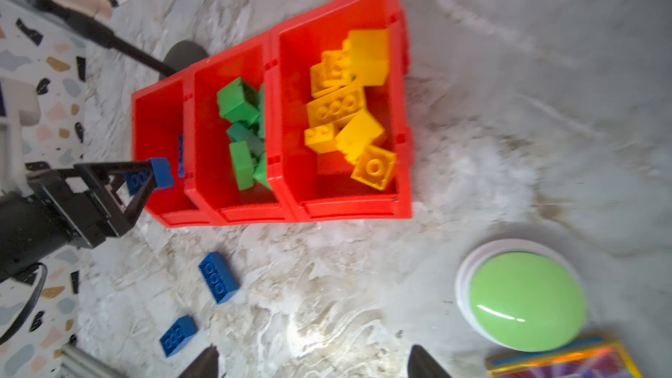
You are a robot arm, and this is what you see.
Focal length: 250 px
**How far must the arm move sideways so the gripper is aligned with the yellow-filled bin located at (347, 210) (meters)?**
Approximately 0.036 m right.

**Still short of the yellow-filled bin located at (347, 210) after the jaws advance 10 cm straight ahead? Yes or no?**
Yes.

